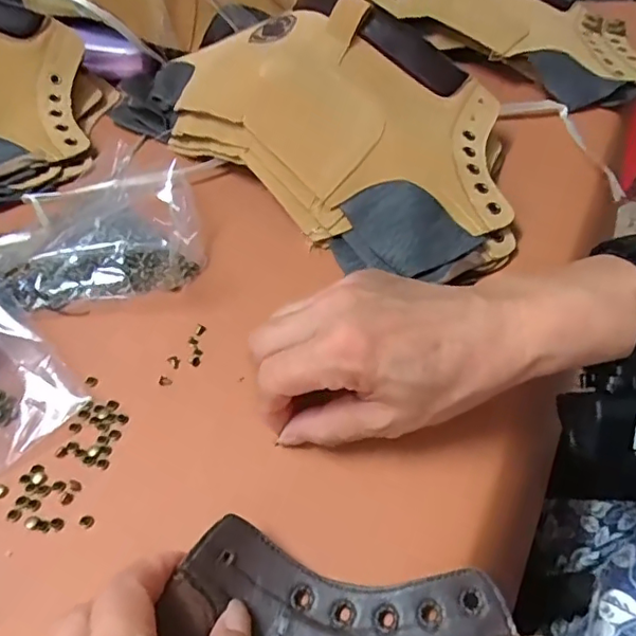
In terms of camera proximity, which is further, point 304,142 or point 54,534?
point 304,142

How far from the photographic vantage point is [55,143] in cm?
43.5

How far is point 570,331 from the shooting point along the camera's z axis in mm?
248

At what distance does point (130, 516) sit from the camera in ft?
0.883

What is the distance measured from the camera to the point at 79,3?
45.5cm

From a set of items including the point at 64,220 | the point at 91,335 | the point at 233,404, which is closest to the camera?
the point at 233,404

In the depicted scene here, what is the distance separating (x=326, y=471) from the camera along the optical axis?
0.280 m

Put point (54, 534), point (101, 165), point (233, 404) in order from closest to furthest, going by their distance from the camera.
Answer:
point (54, 534), point (233, 404), point (101, 165)

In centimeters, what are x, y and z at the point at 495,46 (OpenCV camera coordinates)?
(14.1, -21.5, 46.6)

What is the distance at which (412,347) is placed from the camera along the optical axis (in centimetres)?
24.3

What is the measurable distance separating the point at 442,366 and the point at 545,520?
240mm

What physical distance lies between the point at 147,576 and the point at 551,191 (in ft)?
1.435

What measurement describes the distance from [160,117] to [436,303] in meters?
0.294

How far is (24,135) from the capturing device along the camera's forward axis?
16.97 inches

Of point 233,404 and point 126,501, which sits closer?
point 126,501

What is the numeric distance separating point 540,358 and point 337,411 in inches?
3.54

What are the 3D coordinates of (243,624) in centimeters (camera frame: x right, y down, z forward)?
(-2.7, 11.3, 22.5)

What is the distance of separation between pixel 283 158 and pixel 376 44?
0.352 ft

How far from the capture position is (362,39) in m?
0.396

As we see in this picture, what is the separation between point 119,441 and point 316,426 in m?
0.099

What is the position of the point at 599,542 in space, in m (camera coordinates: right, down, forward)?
(0.188, 0.150, 0.401)

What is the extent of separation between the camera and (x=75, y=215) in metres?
0.387
